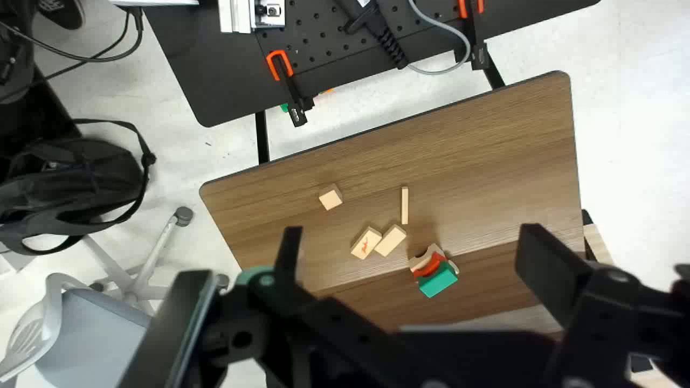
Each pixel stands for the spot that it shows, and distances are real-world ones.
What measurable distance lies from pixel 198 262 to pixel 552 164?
1.456 metres

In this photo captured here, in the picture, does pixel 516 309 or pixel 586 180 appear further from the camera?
pixel 586 180

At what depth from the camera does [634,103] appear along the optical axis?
1330 mm

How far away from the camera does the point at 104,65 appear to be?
130.7 cm

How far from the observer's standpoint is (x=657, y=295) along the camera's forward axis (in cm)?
11.6

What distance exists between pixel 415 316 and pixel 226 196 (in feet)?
1.496

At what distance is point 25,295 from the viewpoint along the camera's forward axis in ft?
5.799

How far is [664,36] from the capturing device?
1235 millimetres

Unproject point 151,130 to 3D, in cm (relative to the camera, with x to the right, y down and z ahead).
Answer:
(-69.6, -23.5, 141.5)

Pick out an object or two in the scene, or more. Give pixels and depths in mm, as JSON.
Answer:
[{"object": "green block", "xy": [439, 283], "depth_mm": 683}, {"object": "wooden block", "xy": [418, 262], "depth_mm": 745}]

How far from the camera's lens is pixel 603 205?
150.2 centimetres

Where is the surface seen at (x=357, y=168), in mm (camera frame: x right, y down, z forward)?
(19, -46, 672)

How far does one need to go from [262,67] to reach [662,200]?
1611mm

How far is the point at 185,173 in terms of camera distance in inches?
58.83

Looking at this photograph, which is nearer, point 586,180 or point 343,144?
point 343,144

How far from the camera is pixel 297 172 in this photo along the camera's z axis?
2.221ft

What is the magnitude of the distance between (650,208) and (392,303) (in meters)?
1.276

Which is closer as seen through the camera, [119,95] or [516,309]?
[516,309]
